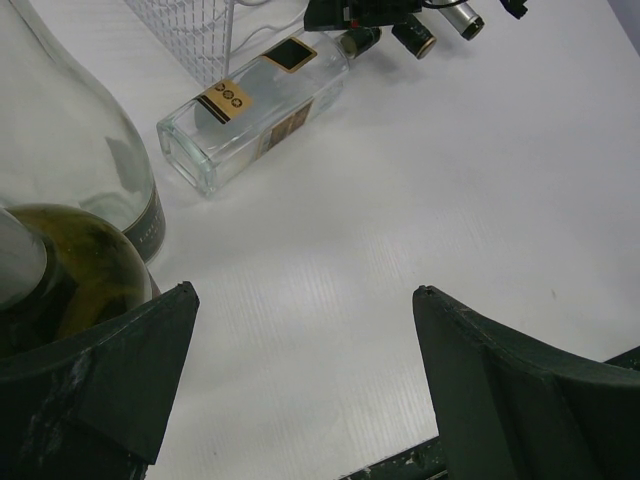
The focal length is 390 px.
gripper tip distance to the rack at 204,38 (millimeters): 308
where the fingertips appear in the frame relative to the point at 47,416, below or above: above
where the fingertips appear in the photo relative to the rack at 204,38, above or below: below
